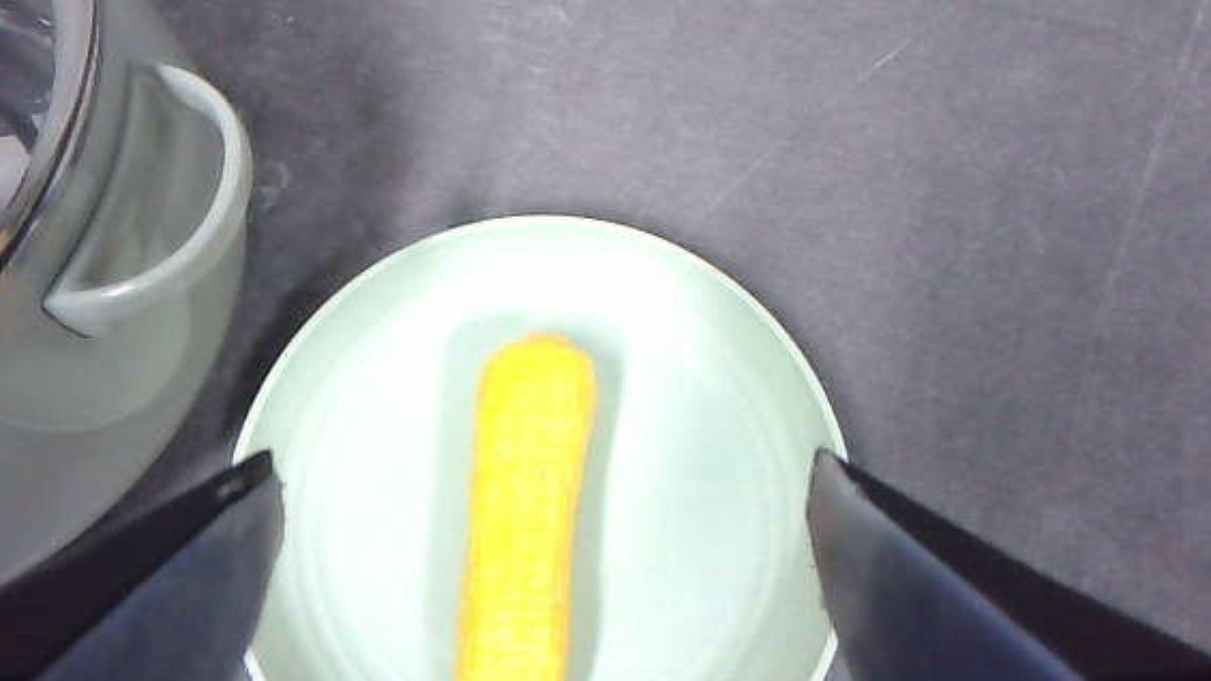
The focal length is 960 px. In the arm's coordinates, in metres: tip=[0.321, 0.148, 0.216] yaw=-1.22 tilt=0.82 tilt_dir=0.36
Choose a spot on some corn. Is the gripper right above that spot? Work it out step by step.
Corn: at (526, 536)
Spot straight below the gripper: (543, 623)
Offset right in the image ≈ -0.006 m
Offset up in the image ≈ 0.025 m
Image right, in the arm's axes = (cos(yaw), sin(yaw)) = (cos(-1.22), sin(-1.22)) = (0.344, -0.939)
Image up, in the arm's axes = (-sin(yaw), cos(yaw)) = (0.939, 0.344)
Move = offset right × image right + offset up × image up = -0.006 × (0.344, -0.939) + 0.025 × (0.939, 0.344) = (0.021, 0.014) m
Goal = tip + move = (0.321, 0.148) + (0.021, 0.014) = (0.342, 0.162) m
Distance to move = √(0.021² + 0.014²) = 0.025 m
Lined up (within 0.02 m)? 0.025 ≥ 0.02, so no
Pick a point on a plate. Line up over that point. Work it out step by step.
Plate: at (723, 399)
Spot straight below the gripper: (543, 623)
Offset right in the image ≈ 0.063 m
Offset up in the image ≈ 0.079 m
Image right, in the arm's axes = (cos(yaw), sin(yaw)) = (cos(-1.22), sin(-1.22)) = (0.344, -0.939)
Image up, in the arm's axes = (-sin(yaw), cos(yaw)) = (0.939, 0.344)
Move = offset right × image right + offset up × image up = 0.063 × (0.344, -0.939) + 0.079 × (0.939, 0.344) = (0.096, -0.032) m
Goal = tip + move = (0.321, 0.148) + (0.096, -0.032) = (0.417, 0.116) m
Distance to move = √(0.096² + (-0.032)²) = 0.101 m
Already lined up (within 0.02 m)? 0.101 ≥ 0.02, so no
